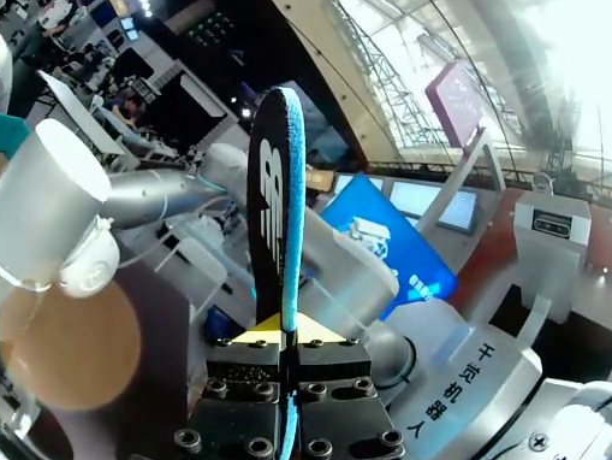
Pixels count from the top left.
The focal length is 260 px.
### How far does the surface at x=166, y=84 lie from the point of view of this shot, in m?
approx. 4.81 metres

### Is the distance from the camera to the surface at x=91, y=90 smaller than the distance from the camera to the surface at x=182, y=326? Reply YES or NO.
NO

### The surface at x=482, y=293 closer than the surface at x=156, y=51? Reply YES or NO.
YES

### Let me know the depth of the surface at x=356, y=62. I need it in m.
approx. 5.09 metres

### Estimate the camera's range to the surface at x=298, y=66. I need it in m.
approx. 5.44 metres

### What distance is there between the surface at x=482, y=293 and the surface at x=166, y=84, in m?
approx. 7.08 metres

